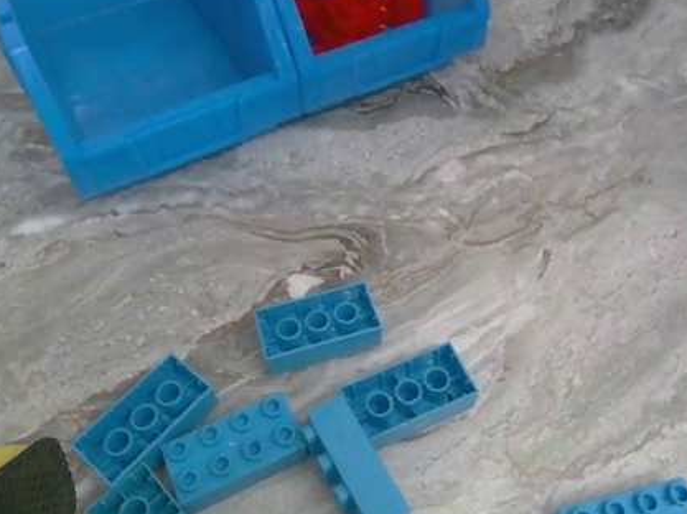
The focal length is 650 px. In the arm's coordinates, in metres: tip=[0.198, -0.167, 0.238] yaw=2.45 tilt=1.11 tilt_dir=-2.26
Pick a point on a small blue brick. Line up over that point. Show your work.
Small blue brick: pixel (333, 323)
Going straight down, the gripper lands: below the picture
Error right in the picture ≈ -0.025 m
Error up in the picture ≈ 0.153 m
Picture right, in the arm's axes = (cos(yaw), sin(yaw)) = (cos(2.45), sin(2.45)) = (-0.770, 0.638)
Picture up, in the arm's axes = (-sin(yaw), cos(yaw)) = (-0.638, -0.770)
Move = error right · picture right + error up · picture up = -0.025 · (-0.770, 0.638) + 0.153 · (-0.638, -0.770) = (-0.078, -0.134) m
New position = tip + move = (0.198, -0.167) + (-0.078, -0.134) = (0.120, -0.301) m
Length of the move = √((-0.078)² + (-0.134)²) = 0.155 m
Lined up to begin with (within 0.02 m)? 0.155 ≥ 0.02, so no
